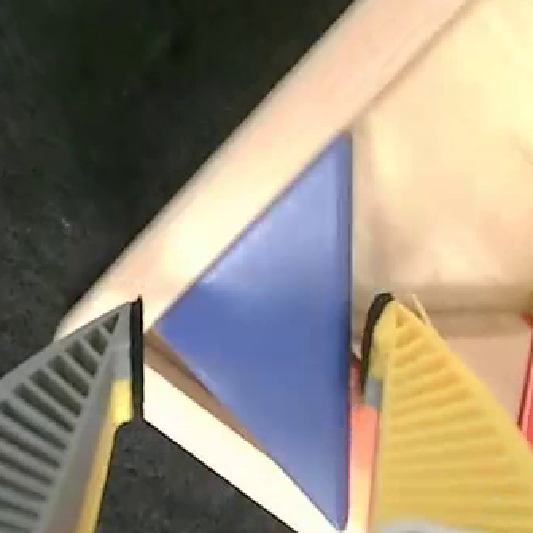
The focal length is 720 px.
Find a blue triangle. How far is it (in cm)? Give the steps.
Location: (261, 328)
Endpoints: (158, 330), (349, 332)
Apparent size = sqrt((349 - 158)^2 + (332 - 330)^2) = 191 px
Physical size: about 3.3 cm
Depth = focal length * physical size / apparent size = 720 * 3.3 / 191 = 12.4 cm
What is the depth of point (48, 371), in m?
0.103
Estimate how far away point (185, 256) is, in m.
0.121
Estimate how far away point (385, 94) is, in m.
0.111
